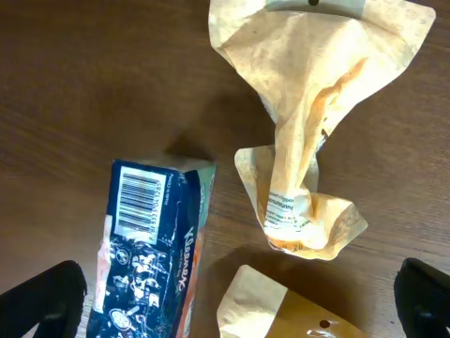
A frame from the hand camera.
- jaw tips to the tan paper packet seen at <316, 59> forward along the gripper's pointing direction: 13.0 centimetres
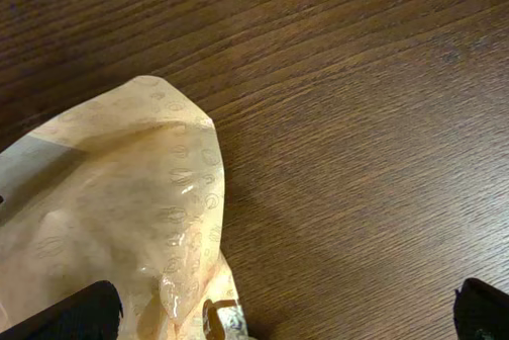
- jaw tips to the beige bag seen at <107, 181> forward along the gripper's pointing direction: 2.3 centimetres
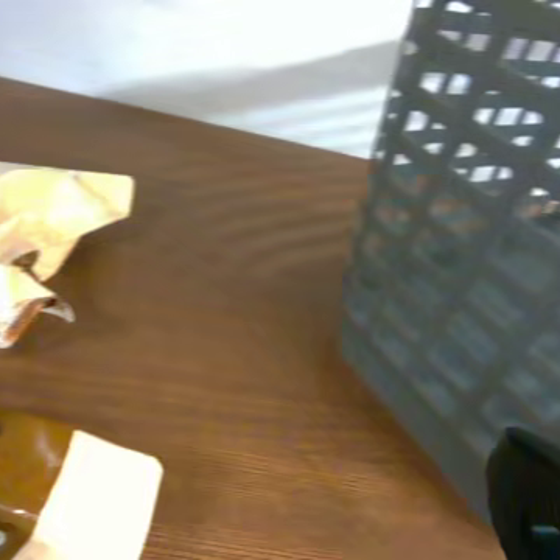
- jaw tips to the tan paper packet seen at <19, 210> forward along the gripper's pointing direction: 23.2 centimetres
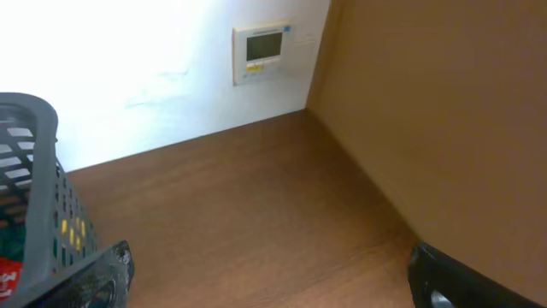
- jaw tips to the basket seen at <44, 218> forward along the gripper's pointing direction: 12.4 centimetres
